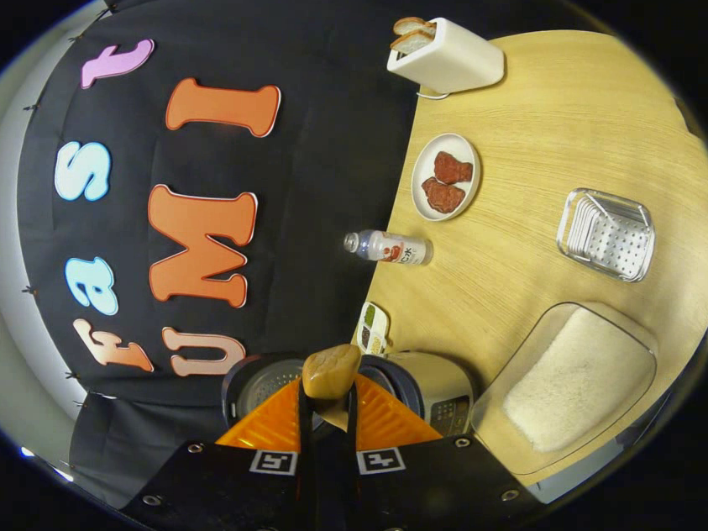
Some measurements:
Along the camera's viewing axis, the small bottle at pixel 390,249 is 20.5 in out.
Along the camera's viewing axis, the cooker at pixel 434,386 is 13.1 in out.
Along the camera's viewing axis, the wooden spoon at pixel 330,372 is 4.1 in out.
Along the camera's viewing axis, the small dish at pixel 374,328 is 30.0 in out.
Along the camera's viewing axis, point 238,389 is 13.9 in out.
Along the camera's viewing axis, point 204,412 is 34.4 in out.
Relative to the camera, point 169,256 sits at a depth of 24.4 in.
